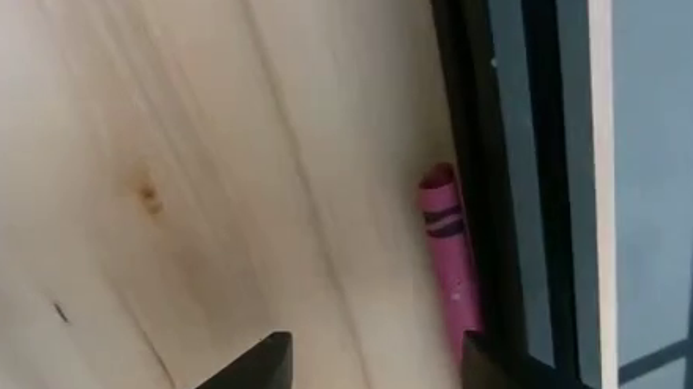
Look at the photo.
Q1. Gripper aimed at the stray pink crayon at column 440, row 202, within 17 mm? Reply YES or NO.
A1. NO

